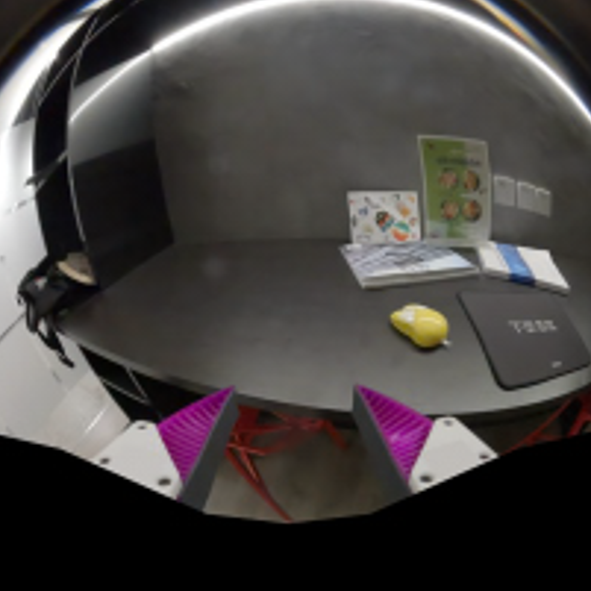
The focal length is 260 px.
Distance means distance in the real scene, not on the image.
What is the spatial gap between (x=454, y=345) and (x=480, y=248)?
428 millimetres

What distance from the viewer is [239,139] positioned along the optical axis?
2.313 feet

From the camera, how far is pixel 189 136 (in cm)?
72.8

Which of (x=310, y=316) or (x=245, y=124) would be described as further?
(x=245, y=124)

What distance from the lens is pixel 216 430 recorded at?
108mm

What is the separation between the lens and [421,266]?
21.04 inches

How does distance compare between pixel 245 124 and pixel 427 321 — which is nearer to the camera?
pixel 427 321

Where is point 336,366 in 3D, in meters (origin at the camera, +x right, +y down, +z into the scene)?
(0.054, 0.093, 0.328)

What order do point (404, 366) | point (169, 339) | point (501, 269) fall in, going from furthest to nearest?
1. point (501, 269)
2. point (169, 339)
3. point (404, 366)

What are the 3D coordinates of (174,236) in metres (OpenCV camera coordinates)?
(-0.490, -0.239, 0.949)

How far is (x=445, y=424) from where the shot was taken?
0.286 feet

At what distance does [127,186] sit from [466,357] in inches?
39.73

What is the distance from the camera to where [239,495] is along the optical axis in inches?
37.86

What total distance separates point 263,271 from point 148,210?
22.11 inches

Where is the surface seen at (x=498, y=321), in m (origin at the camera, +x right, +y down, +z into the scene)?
(0.352, 0.048, 0.337)

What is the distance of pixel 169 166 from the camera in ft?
2.630

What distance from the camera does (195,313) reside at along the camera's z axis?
47.6cm

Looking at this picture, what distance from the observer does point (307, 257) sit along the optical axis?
26.32 inches

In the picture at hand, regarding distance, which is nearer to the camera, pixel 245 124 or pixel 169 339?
pixel 169 339

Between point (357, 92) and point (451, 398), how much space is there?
76.3 cm

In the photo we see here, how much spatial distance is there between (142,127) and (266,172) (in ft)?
1.765

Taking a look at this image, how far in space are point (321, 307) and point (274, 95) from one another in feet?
2.151

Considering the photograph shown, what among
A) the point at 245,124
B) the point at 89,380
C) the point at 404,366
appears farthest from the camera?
the point at 89,380
